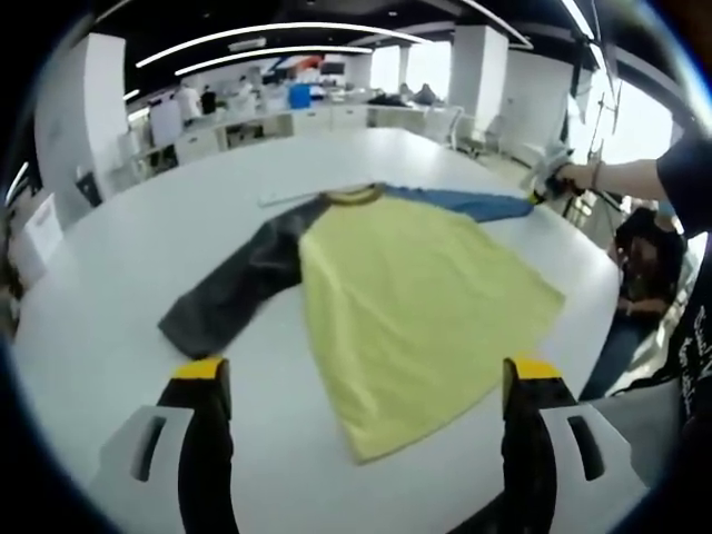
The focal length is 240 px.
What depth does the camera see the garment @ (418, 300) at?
28.0 centimeters

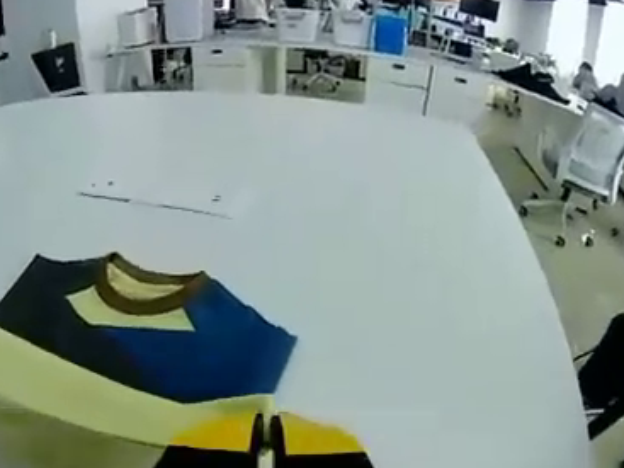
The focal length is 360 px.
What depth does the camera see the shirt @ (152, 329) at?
30.8 centimeters

